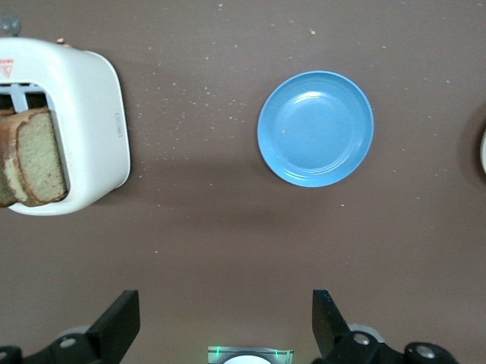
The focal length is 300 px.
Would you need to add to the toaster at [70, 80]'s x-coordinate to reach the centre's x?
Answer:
Yes.
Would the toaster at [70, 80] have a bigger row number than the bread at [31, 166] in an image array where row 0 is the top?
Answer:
No.
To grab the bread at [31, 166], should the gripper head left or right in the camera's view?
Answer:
Left.
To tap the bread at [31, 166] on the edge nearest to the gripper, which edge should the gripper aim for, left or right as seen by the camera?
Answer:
Right.
